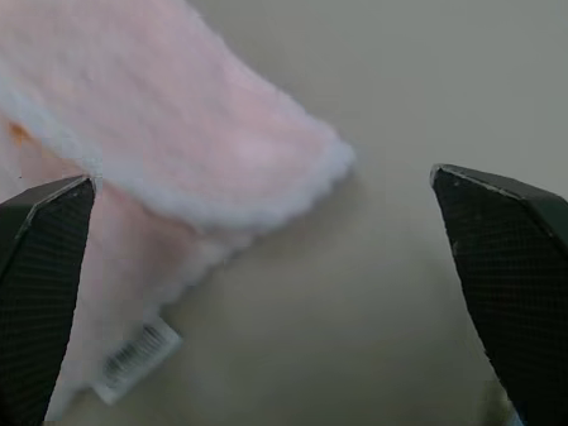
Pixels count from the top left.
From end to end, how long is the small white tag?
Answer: approximately 2.3 cm
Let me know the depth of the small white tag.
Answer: approximately 12.2 cm
